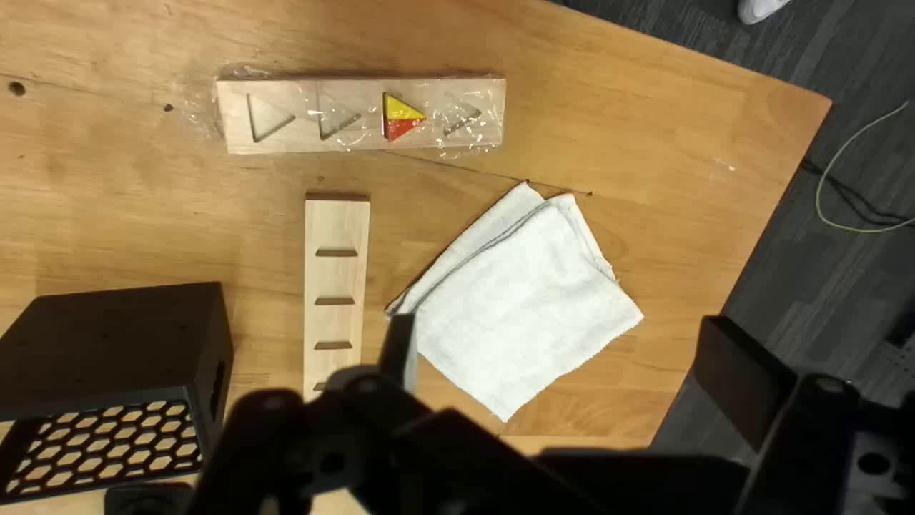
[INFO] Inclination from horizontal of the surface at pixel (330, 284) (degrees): 5
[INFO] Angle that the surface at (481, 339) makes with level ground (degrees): 3
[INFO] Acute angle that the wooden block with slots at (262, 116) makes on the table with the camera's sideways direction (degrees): 3
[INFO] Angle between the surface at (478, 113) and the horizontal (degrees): 1
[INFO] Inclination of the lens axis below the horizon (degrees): 59
